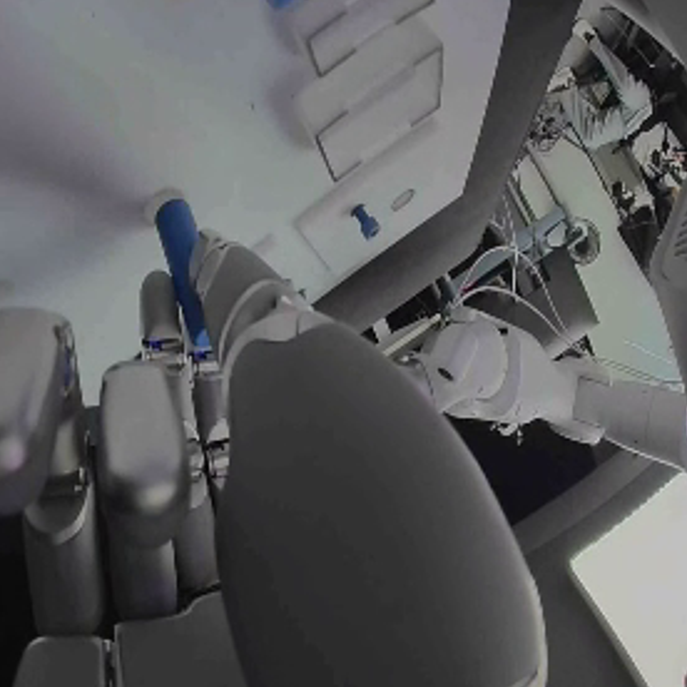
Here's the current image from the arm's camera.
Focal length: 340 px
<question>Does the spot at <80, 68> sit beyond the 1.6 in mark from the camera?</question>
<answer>Yep</answer>
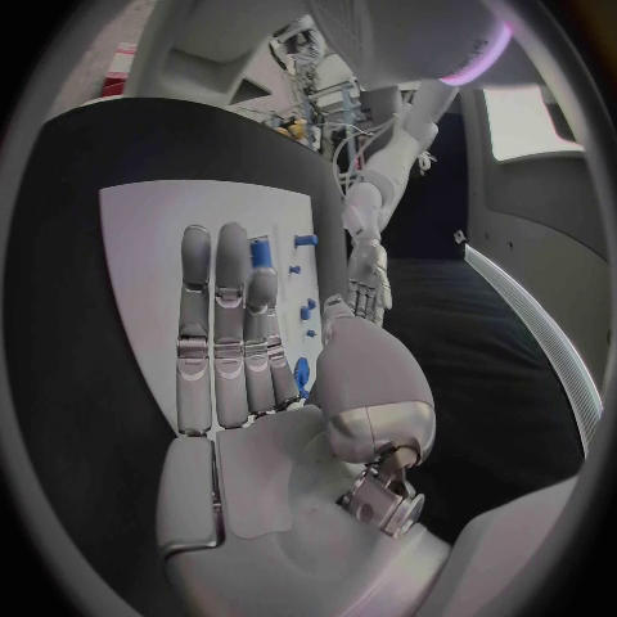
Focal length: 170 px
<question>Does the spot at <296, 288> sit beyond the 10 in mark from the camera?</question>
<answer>Yep</answer>
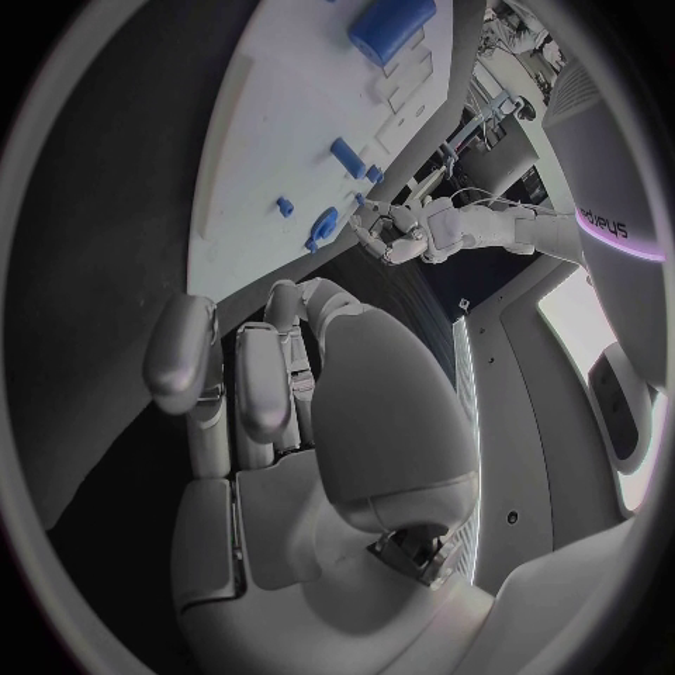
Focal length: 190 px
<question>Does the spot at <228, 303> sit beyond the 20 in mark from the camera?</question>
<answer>Nope</answer>
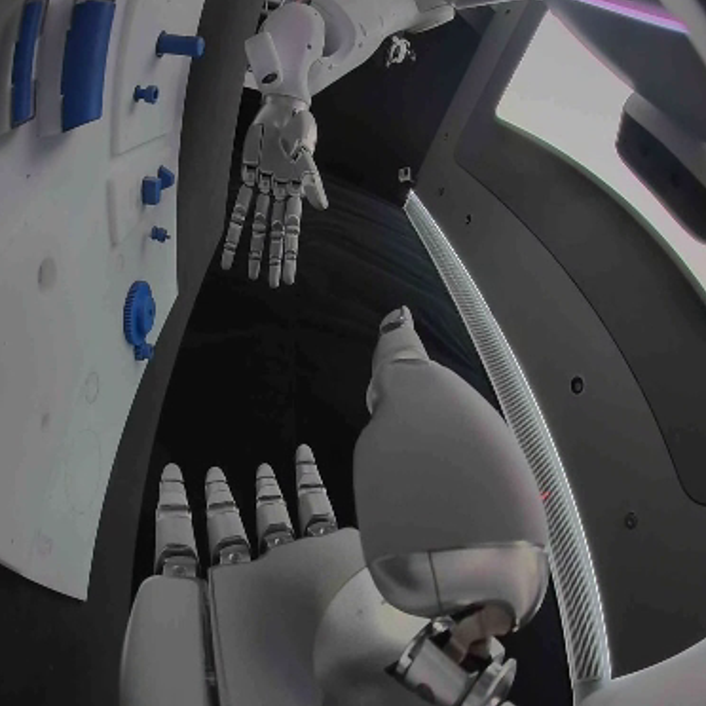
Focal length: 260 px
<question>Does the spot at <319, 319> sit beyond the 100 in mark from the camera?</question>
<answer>Nope</answer>
